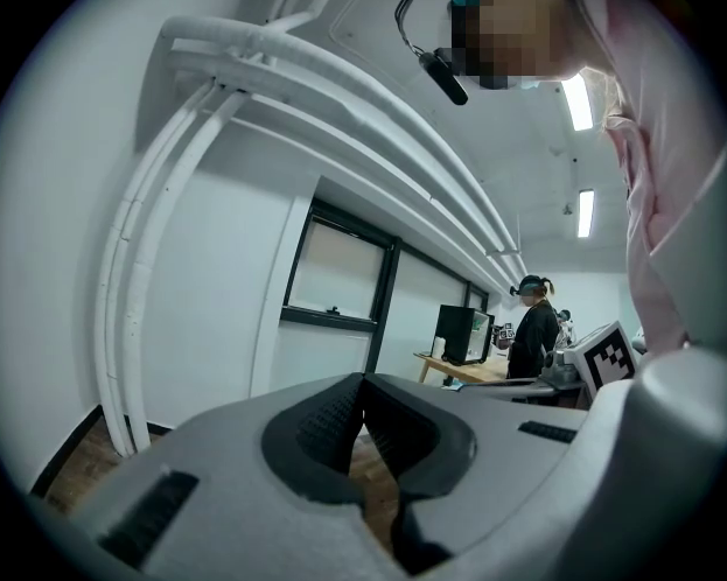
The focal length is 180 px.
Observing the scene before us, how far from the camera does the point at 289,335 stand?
1218 millimetres

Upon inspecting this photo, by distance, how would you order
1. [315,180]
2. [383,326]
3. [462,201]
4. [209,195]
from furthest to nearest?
[383,326]
[462,201]
[315,180]
[209,195]

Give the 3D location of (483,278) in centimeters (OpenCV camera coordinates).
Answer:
(181.0, -17.8, 236.9)

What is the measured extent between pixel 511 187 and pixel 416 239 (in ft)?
6.838

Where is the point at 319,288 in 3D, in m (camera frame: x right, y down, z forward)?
(-0.345, -0.013, 1.347)

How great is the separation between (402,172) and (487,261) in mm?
1896

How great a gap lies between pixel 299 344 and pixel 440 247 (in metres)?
1.575

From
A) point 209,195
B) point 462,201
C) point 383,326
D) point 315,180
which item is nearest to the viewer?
point 209,195

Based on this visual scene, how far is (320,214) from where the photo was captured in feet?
4.139

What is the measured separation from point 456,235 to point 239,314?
2.035 metres

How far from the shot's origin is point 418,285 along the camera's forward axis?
1946 millimetres

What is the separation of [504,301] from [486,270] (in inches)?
56.49

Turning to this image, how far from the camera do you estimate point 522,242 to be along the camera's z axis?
3.165 m

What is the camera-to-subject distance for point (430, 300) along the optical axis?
6.836 ft

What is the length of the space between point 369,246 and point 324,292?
58.2cm

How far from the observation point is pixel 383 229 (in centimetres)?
157.4

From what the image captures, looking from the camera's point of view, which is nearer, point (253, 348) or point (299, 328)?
point (253, 348)

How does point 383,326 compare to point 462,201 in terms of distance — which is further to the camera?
point 383,326

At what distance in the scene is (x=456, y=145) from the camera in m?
1.702

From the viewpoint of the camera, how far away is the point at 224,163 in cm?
66.3

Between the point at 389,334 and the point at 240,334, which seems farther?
the point at 389,334

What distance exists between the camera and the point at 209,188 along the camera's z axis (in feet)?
2.106

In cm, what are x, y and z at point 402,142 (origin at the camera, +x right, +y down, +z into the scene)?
(23.3, -87.6, 85.1)
